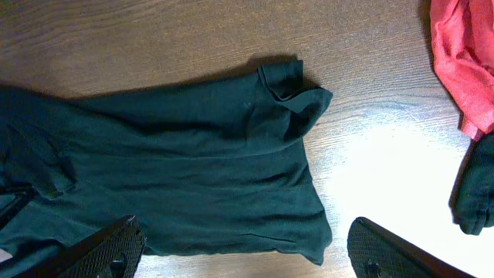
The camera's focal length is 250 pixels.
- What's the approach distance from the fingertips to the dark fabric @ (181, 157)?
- 8.5 in
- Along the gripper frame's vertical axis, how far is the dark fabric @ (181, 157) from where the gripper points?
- 3.5 in down
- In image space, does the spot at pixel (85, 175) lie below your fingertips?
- no
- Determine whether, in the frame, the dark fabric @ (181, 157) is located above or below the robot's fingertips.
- above
